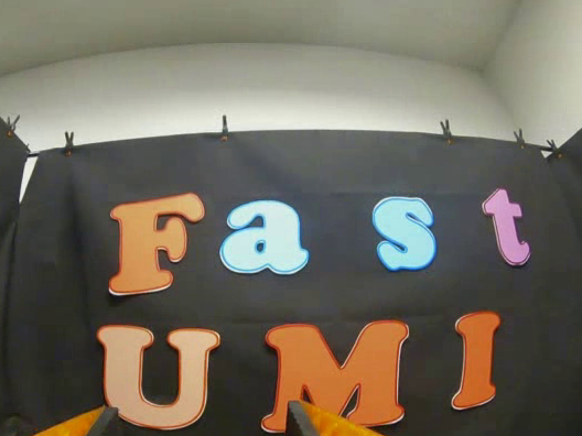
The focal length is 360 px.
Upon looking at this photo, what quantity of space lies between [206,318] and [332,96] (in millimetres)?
2100

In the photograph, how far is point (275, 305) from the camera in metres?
0.842

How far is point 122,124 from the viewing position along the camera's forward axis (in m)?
2.155

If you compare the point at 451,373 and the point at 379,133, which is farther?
the point at 379,133

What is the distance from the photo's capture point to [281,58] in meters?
2.595

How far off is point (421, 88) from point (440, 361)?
251.8 centimetres

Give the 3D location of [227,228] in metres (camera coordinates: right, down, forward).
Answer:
(-0.169, 0.031, 0.946)

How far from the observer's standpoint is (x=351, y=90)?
2462 mm

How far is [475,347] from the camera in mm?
794

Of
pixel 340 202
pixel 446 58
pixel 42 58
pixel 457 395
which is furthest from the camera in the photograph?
pixel 446 58

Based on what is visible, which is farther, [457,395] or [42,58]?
[42,58]

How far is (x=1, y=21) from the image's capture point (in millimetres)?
1643

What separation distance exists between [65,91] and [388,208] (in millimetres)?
2674

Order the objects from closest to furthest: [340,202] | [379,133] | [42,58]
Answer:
1. [340,202]
2. [379,133]
3. [42,58]

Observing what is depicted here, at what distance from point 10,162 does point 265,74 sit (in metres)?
2.012

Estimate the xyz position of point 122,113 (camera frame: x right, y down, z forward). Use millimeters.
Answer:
(-1122, -863, 2205)

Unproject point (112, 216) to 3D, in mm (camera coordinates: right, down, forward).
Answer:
(-510, -13, 942)

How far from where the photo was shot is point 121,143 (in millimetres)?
1113

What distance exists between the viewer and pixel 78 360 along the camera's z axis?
2.382 ft

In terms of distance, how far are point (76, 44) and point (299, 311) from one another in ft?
9.712

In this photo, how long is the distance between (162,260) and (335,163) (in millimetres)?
608

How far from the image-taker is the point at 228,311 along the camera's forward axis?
82.7 centimetres

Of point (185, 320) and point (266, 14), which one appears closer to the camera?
point (185, 320)
